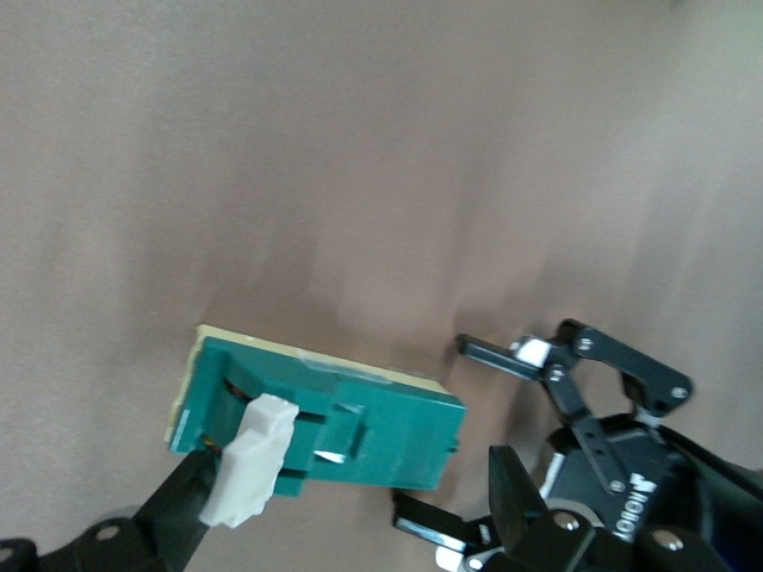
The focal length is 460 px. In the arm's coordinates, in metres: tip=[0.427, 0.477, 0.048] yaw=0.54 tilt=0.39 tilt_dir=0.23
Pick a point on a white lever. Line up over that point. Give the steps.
White lever: pixel (250, 465)
Where the gripper would land: (342, 437)
Gap right in the picture ≈ -0.036 m
Gap up in the picture ≈ 0.019 m (measured in the arm's xy plane; from this camera angle, the point appears below the landing spot)
Picture right, in the arm's axes = (cos(yaw), sin(yaw)) = (cos(0.54), sin(0.54)) = (0.858, 0.514)
Picture up, in the arm's axes = (-sin(yaw), cos(yaw)) = (-0.514, 0.858)
Move = gap right × picture right + gap up × picture up = -0.036 × (0.858, 0.514) + 0.019 × (-0.514, 0.858) = (-0.041, -0.002) m
Goal = tip + move = (0.427, 0.477) + (-0.041, -0.002) = (0.386, 0.475) m
Distance to move = √((-0.041)² + (-0.002)²) = 0.041 m
Lined up before moving (within 0.02 m)? 0.041 ≥ 0.02, so no
